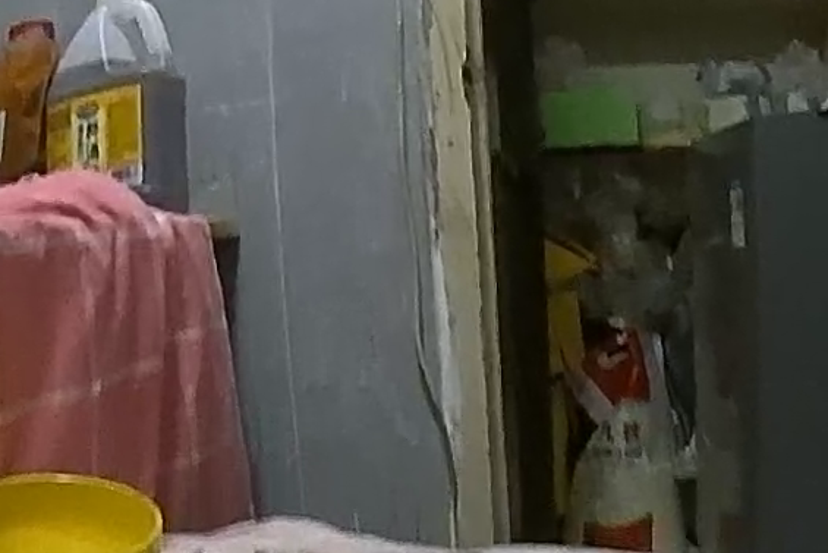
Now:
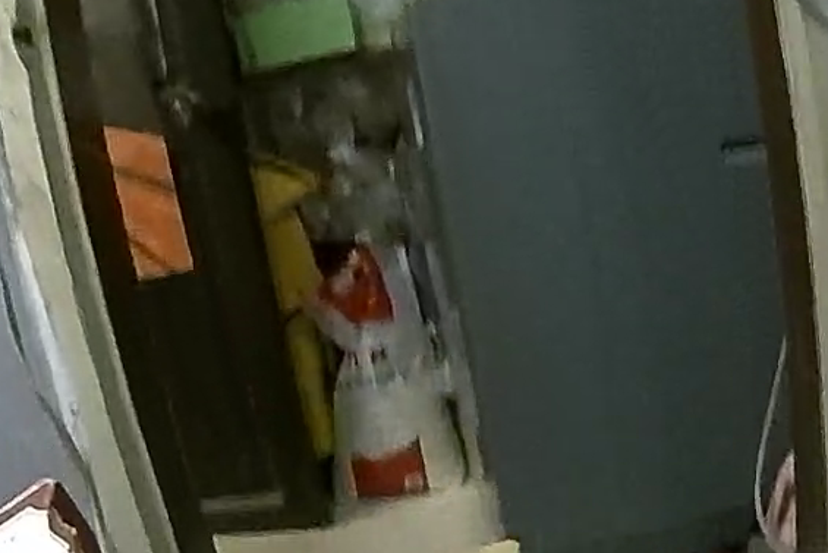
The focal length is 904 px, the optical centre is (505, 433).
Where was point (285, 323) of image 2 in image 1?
[548, 385]
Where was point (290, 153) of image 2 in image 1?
[566, 230]
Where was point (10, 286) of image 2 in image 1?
[424, 296]
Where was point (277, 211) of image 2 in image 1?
[560, 282]
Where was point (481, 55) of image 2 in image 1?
[808, 176]
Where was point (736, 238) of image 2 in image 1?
out of view
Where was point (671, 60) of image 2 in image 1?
out of view
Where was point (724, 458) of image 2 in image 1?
out of view
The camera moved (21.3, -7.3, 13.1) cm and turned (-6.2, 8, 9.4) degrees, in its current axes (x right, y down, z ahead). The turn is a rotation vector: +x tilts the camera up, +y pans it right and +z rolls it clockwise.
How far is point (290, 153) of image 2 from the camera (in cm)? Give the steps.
Same point in image 1: (566, 230)
Lens distortion: too large to triangulate
Depth by eye: about 172.1 cm
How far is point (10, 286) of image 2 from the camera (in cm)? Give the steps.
Same point in image 1: (424, 296)
Lens distortion: too large to triangulate
Depth by eye: about 72.3 cm
